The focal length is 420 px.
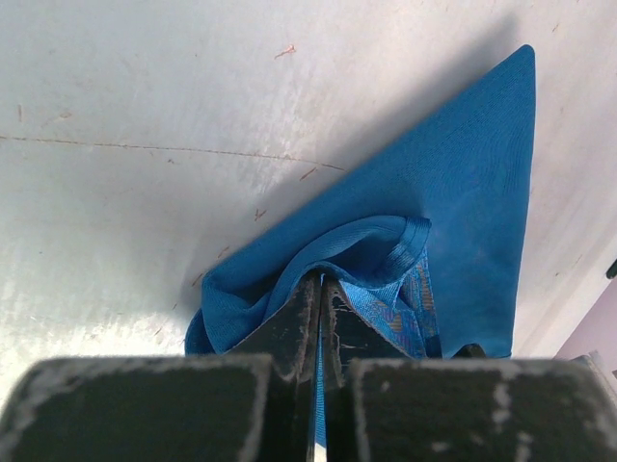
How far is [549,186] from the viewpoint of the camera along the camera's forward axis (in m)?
0.259

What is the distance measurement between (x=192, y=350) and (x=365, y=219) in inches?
2.81

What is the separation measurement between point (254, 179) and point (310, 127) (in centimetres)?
2.2

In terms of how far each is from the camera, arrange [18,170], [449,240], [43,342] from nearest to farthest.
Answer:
[18,170] → [43,342] → [449,240]

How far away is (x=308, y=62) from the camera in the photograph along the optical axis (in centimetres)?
10.8

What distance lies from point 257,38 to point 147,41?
25 mm

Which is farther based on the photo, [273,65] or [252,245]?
[252,245]

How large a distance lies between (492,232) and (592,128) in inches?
4.70

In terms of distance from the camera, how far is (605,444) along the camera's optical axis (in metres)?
0.029

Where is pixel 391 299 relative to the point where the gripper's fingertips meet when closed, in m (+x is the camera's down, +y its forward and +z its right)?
(0.009, 0.015, 0.029)

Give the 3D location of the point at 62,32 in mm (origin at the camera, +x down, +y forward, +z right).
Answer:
(-35, 75, -44)

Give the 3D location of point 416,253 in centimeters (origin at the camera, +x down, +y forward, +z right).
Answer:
(0.9, 15.6, 4.1)

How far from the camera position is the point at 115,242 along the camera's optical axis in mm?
103

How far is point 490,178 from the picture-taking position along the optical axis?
0.177 m

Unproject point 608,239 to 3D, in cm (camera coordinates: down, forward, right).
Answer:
(1.0, 46.8, 35.3)

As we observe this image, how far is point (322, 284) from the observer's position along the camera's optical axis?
129 millimetres

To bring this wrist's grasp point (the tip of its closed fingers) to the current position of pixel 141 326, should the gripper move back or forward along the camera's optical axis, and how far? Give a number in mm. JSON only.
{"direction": "back", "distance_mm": 27}

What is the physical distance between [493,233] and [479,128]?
67mm

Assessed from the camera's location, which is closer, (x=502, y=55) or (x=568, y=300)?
(x=502, y=55)

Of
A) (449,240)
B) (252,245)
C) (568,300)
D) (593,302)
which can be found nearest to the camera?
(252,245)

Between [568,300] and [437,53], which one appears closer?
[437,53]

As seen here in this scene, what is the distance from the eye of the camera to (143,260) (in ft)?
0.362

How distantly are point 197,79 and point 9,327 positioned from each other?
7.2 cm

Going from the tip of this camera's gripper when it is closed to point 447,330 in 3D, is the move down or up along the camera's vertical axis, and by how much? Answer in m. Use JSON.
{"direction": "down", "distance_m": 0.043}

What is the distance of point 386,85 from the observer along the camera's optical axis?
0.128m

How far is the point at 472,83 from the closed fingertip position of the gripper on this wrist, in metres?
0.094

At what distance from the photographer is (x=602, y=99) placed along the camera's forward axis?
0.236 m
